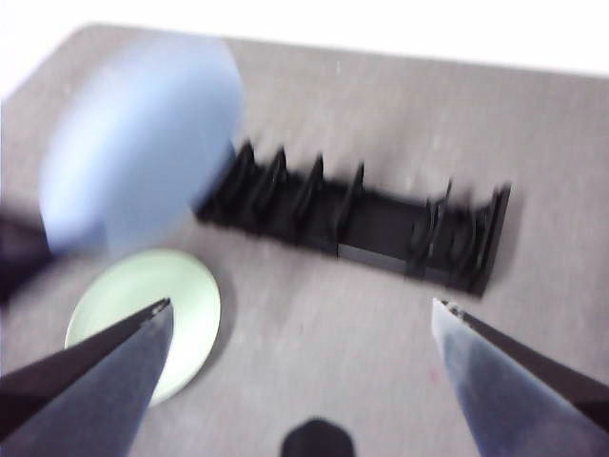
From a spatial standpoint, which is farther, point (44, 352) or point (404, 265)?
point (44, 352)

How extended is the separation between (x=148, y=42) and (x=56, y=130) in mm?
263

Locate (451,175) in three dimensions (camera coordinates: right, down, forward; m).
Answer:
(0.194, -0.072, 0.599)

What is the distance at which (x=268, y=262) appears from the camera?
577mm

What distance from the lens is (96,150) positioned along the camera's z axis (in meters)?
0.317

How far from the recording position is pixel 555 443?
0.082 m

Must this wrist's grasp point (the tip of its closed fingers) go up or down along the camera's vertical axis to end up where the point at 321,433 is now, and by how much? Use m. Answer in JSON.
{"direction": "down", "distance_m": 0.189}

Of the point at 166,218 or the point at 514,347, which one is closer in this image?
the point at 514,347

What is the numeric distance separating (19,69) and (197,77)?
0.774m

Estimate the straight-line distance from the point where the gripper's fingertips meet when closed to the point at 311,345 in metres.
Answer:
0.392

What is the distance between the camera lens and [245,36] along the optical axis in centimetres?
84.7

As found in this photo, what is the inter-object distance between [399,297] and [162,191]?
30.7 cm

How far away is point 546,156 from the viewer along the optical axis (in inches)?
23.17

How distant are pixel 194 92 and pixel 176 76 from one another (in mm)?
18

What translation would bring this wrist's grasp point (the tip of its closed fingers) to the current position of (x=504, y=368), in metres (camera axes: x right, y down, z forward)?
(0.044, 0.006, -0.036)

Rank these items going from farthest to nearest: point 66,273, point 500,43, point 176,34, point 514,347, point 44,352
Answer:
point 176,34 > point 500,43 > point 66,273 > point 44,352 > point 514,347

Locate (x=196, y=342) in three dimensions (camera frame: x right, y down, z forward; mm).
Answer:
(-143, 143, 533)

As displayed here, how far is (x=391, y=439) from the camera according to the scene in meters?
0.445

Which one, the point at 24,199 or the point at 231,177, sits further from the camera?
the point at 24,199

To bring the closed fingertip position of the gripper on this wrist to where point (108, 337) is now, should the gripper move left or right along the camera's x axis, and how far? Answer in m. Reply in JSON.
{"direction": "left", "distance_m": 0.047}

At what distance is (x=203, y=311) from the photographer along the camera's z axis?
55.3cm

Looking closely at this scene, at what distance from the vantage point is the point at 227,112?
37.5cm

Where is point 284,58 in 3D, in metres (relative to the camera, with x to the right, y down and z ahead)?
(-0.050, -0.311, 0.792)

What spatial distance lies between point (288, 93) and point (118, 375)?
0.697 m

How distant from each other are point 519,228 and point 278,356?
0.339 meters

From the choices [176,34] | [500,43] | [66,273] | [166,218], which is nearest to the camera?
[166,218]

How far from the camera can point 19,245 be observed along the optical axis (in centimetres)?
32.1
